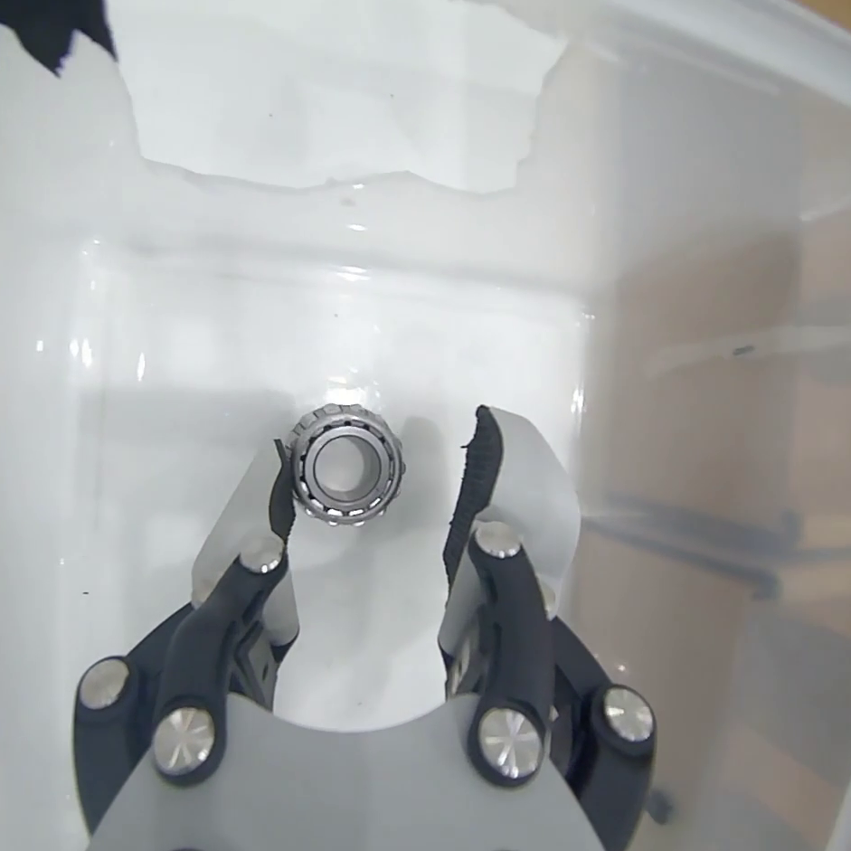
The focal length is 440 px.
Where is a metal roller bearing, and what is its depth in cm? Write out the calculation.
Location: (348, 467)
Edge pixels: (348, 405), (348, 524)
Size in pixels = 524 − 405 = 119 px
True size ≈ 3.4 cm
Depth = focal length × true size / size in pixels = 440 × 3.4 / 119 = 12.6 cm
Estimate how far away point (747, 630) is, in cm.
9.7
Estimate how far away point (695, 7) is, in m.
0.148
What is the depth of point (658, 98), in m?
0.150
